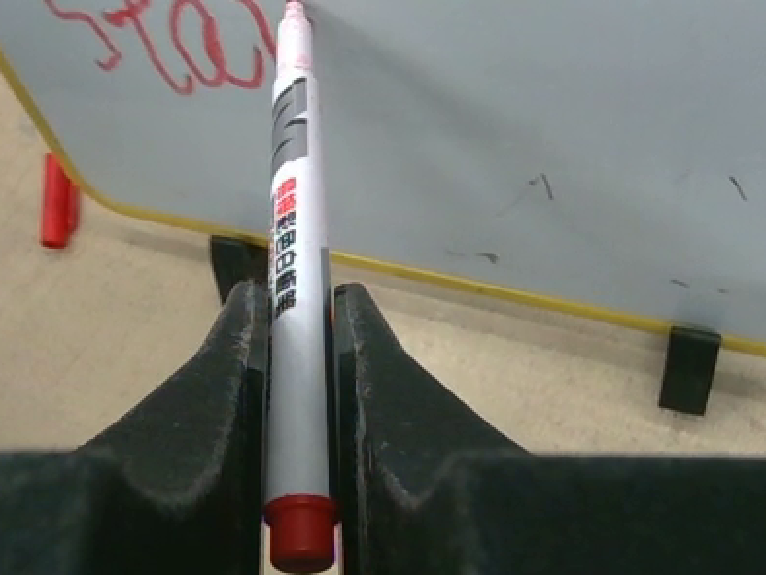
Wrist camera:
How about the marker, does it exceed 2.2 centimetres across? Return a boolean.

False

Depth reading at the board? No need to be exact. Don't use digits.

Eighteen centimetres.

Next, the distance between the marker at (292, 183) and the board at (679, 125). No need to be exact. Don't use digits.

Nine centimetres.

